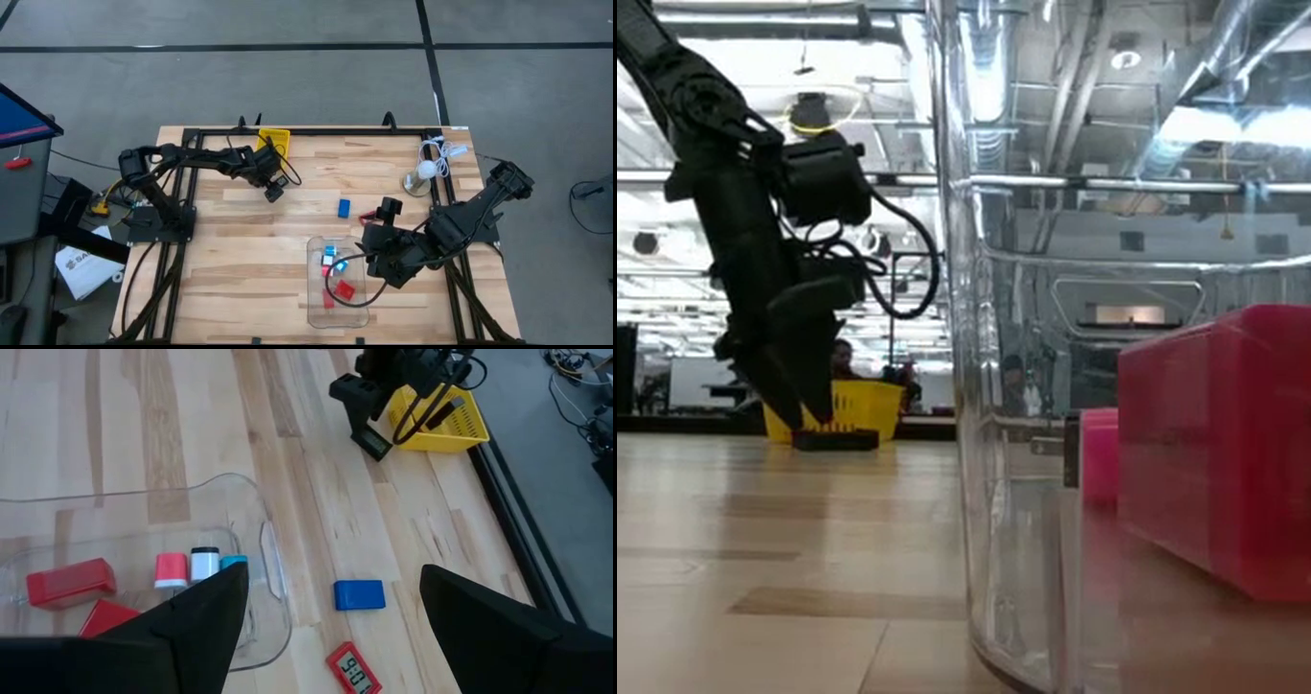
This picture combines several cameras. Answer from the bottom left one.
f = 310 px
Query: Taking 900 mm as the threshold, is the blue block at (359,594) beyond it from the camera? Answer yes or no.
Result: No
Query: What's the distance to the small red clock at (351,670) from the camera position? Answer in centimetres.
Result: Approximately 35.1 cm
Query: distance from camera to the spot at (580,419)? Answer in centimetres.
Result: Approximately 276.0 cm
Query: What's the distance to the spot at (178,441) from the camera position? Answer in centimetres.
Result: Approximately 40.2 cm
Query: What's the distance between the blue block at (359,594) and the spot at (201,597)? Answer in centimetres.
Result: Approximately 32.8 cm
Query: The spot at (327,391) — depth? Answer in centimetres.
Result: Approximately 51.9 cm
